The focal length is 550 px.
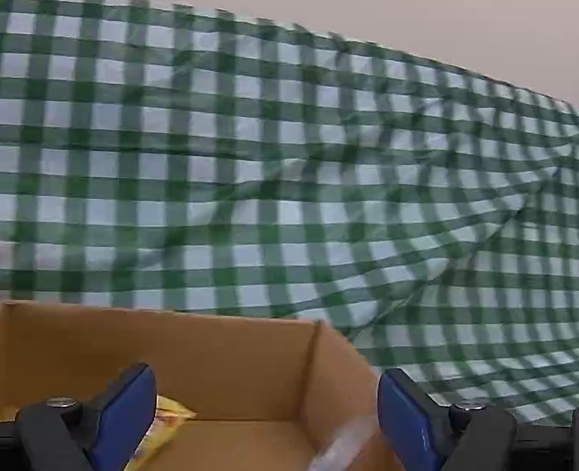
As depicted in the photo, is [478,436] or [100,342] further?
[100,342]

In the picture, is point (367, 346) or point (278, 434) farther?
point (367, 346)

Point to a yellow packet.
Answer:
(162, 426)

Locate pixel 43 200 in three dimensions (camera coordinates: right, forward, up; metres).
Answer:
(-0.288, 0.613, 0.042)

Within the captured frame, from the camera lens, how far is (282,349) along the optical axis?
18.95 inches

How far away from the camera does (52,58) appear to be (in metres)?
0.622

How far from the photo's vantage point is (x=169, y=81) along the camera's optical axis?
68.0 centimetres

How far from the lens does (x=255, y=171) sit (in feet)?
2.345

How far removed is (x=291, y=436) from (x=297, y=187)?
1.168 feet

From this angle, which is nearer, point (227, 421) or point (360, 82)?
point (227, 421)

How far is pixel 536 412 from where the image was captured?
2.095 ft

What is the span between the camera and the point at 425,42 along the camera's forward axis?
97.8cm

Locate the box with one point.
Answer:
(155,351)

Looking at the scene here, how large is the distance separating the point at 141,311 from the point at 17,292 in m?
0.249

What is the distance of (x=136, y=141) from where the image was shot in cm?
66.0

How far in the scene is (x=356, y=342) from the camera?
0.698 meters

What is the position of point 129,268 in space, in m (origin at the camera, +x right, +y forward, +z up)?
(-0.189, 0.647, -0.038)

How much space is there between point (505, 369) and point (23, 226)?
2.200 ft

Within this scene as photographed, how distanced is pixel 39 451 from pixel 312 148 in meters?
0.695
